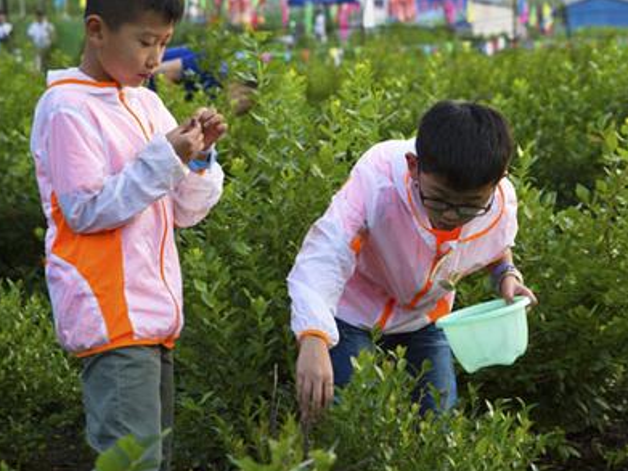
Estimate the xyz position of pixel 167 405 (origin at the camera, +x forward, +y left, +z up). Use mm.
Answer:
(2768, 333, -389)

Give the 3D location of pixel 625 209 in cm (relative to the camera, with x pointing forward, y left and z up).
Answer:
(346, -91, 7)

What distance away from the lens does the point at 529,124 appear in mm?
5757

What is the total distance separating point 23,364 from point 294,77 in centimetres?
152

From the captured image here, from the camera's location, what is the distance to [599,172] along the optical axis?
5607 mm

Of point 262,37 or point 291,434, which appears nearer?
point 291,434

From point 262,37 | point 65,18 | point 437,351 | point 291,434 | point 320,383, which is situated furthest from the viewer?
point 65,18

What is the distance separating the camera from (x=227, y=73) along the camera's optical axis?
15.2 feet

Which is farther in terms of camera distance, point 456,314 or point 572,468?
point 572,468

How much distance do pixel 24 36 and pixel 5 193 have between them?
21706 millimetres

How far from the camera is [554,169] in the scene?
223 inches

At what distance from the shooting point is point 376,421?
7.46ft

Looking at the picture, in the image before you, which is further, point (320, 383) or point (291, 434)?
point (320, 383)

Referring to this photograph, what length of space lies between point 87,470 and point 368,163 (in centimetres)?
146

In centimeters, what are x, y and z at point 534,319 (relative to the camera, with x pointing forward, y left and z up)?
(335, -62, -24)

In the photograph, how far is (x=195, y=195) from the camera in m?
2.71

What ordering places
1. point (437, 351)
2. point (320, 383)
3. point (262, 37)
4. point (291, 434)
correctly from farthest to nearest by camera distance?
1. point (262, 37)
2. point (437, 351)
3. point (320, 383)
4. point (291, 434)

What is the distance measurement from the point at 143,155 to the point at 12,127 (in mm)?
3632

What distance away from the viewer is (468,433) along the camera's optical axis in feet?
8.01

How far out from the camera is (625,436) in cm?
362

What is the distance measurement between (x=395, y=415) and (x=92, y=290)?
2.17 feet

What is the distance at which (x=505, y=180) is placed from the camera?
295cm

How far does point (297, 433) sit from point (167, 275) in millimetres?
974
